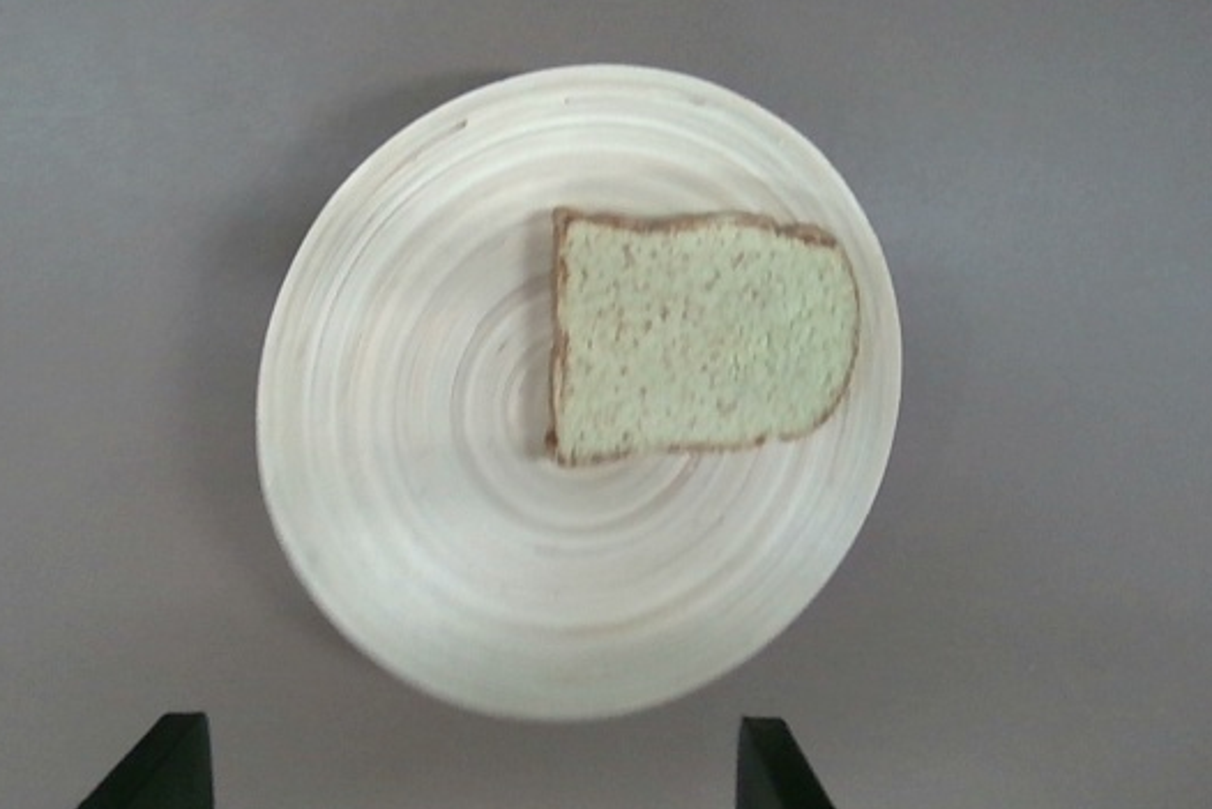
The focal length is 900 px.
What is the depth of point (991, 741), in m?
0.557
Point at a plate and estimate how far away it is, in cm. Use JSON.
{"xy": [432, 448], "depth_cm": 41.5}
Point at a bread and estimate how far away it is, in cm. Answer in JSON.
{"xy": [706, 337], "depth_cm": 40.9}
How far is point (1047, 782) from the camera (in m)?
0.577
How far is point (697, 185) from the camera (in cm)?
39.9
